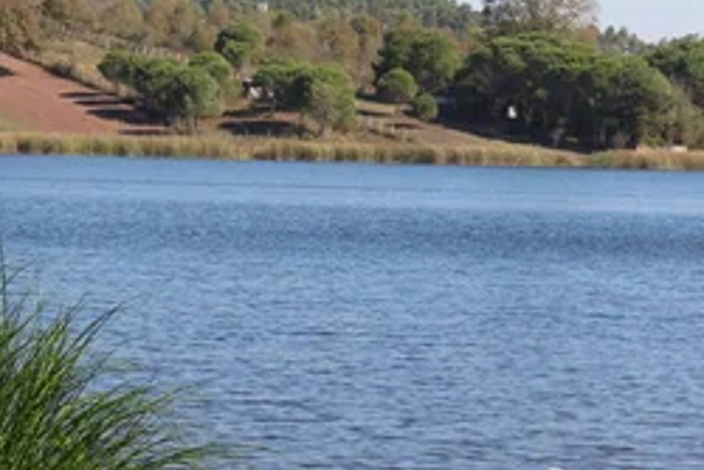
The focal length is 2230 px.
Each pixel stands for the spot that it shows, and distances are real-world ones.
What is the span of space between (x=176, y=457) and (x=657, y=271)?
1802 inches

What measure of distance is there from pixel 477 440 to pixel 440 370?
22.9ft

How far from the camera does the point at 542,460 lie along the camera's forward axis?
2219 cm

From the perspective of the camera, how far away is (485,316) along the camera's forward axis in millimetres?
40158

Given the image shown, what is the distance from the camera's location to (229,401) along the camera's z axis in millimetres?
25529

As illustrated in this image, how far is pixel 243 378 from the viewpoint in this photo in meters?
27.9

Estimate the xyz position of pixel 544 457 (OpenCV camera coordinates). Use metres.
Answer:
(1.93, 2.22, 22.43)

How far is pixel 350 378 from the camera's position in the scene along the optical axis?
28584mm

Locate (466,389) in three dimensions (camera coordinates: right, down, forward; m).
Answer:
(1.43, 1.94, 28.13)

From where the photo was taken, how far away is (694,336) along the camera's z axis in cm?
3758

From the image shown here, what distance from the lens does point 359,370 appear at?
2963cm

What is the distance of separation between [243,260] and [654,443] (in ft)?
95.2

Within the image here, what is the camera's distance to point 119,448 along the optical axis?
1045 cm

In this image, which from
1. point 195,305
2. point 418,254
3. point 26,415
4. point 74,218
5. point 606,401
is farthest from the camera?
point 74,218

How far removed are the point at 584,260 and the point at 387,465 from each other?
39021 mm

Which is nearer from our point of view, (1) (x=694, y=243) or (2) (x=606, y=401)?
(2) (x=606, y=401)

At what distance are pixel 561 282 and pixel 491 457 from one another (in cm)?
2860

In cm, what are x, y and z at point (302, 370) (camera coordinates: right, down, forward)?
(-64, 176, 2927)

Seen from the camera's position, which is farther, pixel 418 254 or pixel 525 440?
pixel 418 254

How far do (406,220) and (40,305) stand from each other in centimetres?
6647

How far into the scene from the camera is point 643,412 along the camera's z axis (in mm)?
26619

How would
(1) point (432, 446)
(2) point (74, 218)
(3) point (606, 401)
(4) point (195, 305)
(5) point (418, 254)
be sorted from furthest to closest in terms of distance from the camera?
(2) point (74, 218), (5) point (418, 254), (4) point (195, 305), (3) point (606, 401), (1) point (432, 446)

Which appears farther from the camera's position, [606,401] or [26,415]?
[606,401]
